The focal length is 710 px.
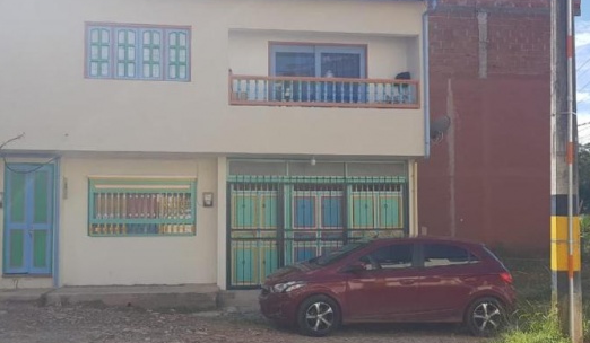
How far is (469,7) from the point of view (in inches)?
838

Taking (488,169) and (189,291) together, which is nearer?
(189,291)

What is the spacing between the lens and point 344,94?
14.5 meters

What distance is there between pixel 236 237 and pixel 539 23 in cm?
1246

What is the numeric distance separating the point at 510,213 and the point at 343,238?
8.04 meters

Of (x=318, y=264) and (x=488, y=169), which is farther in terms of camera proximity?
(x=488, y=169)

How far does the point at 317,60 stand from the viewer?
593 inches

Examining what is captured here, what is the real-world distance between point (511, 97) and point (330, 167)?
340 inches

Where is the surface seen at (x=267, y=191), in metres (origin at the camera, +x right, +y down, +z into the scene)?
(-0.57, 0.41, 14.68)

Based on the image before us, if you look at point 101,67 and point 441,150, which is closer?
point 101,67

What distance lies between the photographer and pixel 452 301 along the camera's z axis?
35.2 feet

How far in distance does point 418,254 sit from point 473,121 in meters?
11.0

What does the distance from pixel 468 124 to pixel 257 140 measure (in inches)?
359

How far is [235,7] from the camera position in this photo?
14227mm

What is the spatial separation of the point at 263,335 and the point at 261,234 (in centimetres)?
428

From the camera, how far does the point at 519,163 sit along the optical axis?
20841mm

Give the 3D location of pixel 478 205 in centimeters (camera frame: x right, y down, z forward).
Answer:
(542, 102, 2080)

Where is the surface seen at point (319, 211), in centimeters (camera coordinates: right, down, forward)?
(51, 83, 1479)

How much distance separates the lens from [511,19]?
70.0ft

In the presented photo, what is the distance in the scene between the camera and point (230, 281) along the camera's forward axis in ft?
47.3

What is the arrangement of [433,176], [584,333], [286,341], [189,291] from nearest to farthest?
[584,333] < [286,341] < [189,291] < [433,176]

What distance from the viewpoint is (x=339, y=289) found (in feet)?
34.4

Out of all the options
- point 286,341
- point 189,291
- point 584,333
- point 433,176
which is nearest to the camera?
point 584,333
